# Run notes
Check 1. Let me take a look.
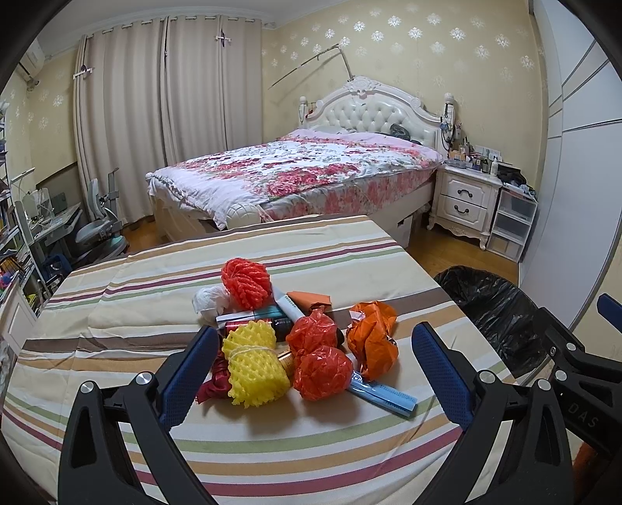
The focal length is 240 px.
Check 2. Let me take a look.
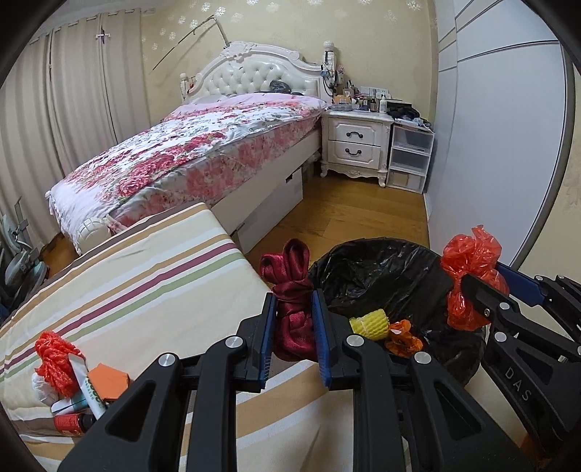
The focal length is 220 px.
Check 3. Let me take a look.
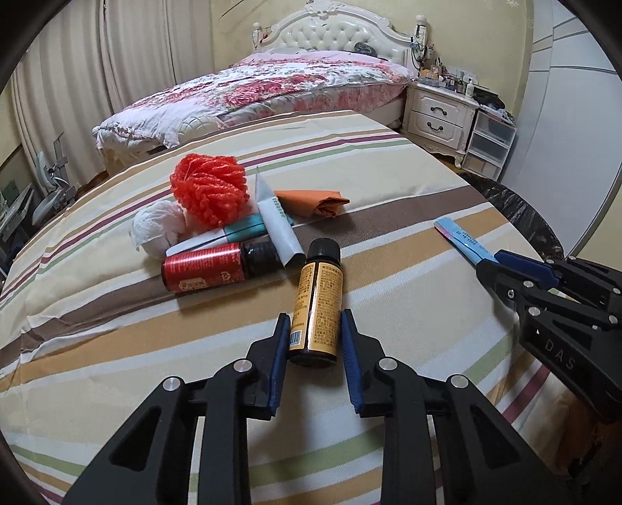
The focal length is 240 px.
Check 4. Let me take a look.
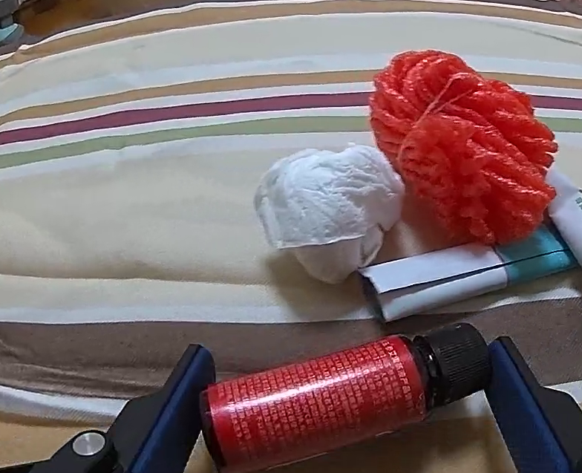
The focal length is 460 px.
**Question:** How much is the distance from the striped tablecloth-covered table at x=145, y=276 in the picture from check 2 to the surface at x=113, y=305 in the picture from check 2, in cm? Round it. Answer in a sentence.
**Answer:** distance from the striped tablecloth-covered table at x=145, y=276 in the picture from check 2 to the surface at x=113, y=305 in the picture from check 2 is roughly 6 cm

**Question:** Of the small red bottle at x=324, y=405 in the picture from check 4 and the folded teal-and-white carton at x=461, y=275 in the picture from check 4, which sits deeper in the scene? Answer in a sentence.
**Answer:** Comparing the small red bottle at x=324, y=405 in the picture from check 4 with the folded teal-and-white carton at x=461, y=275 in the picture from check 4, the object at greater depth is the folded teal-and-white carton.

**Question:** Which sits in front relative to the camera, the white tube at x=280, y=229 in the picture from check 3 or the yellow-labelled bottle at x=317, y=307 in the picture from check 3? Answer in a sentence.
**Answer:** Between the yellow-labelled bottle at x=317, y=307 in the picture from check 3 and the white tube at x=280, y=229 in the picture from check 3, the nearer to the camera turns out to be the yellow-labelled bottle.

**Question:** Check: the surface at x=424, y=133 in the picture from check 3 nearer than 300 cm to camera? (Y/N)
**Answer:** Y

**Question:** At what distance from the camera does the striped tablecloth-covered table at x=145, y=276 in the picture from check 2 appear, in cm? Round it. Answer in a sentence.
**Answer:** The camera is separated from the striped tablecloth-covered table at x=145, y=276 in the picture from check 2 by 22 cm.

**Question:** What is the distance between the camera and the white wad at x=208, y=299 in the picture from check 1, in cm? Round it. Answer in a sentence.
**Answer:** The distance from the camera to the white wad at x=208, y=299 in the picture from check 1 is 26 cm.

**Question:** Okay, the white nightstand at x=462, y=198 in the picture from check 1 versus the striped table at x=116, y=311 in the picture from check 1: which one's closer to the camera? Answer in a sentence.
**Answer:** Out of the white nightstand at x=462, y=198 in the picture from check 1 and the striped table at x=116, y=311 in the picture from check 1, closest to the camera is the striped table.

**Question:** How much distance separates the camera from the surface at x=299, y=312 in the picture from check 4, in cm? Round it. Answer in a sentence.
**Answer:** The image puts the surface at x=299, y=312 in the picture from check 4 at a depth of 15 cm.

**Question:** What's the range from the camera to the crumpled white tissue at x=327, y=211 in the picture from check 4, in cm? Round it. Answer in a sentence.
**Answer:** The camera depth at the crumpled white tissue at x=327, y=211 in the picture from check 4 is 13 cm.

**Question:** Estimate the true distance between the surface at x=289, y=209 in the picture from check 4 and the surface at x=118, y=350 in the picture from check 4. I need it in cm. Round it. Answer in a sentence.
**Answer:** Between the surface at x=289, y=209 in the picture from check 4 and the surface at x=118, y=350 in the picture from check 4, the distance is 7 cm.

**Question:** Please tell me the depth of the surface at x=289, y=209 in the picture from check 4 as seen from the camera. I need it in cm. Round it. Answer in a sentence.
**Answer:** From the lens, the surface at x=289, y=209 in the picture from check 4 is about 14 cm away.

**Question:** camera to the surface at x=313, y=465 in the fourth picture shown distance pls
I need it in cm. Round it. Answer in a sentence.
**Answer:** Measured from the camera, the surface at x=313, y=465 in the fourth picture shown is 11 cm away.

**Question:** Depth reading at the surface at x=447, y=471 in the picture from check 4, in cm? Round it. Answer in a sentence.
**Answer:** From where the picture was taken, the surface at x=447, y=471 in the picture from check 4 is about 11 cm away.

